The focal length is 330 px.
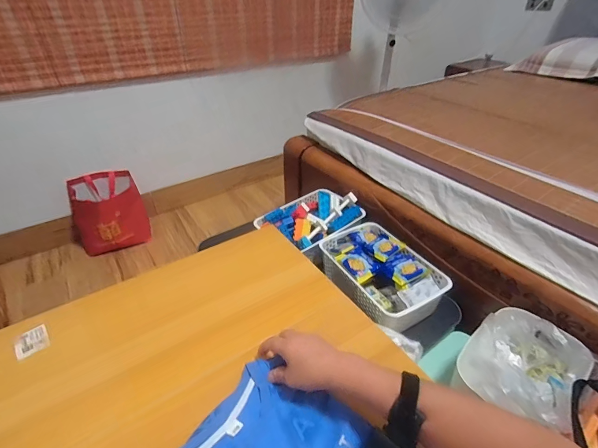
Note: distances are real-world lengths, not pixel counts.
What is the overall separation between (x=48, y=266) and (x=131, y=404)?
1183mm

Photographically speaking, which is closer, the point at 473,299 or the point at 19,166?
the point at 473,299

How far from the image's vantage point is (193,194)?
1914 millimetres

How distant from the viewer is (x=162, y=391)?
2.266 feet

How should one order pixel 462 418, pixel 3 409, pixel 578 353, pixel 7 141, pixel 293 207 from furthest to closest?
pixel 7 141 > pixel 293 207 > pixel 578 353 > pixel 3 409 > pixel 462 418

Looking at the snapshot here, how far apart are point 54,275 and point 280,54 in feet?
5.081

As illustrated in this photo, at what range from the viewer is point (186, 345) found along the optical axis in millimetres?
753

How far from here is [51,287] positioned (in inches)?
54.60

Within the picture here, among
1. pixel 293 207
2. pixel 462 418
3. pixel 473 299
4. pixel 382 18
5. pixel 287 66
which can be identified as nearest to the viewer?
pixel 462 418

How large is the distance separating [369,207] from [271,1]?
127.7 centimetres

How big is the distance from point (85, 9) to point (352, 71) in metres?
1.462

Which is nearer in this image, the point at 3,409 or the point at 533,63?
the point at 3,409

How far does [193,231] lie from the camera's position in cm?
172.1

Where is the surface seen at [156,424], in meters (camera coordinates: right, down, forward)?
(-0.281, 0.395, 0.655)

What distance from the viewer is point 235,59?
5.611 feet

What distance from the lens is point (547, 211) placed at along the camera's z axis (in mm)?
742

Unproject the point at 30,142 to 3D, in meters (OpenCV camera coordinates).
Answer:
(-1.092, -0.332, 1.354)

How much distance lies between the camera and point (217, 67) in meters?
1.697

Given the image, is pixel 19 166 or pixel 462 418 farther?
pixel 19 166

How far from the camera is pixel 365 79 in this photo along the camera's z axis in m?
2.141

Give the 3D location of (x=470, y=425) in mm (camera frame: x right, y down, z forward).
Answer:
(181, 213, 351)

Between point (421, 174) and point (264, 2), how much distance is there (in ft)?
4.277

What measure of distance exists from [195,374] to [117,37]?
1360 mm
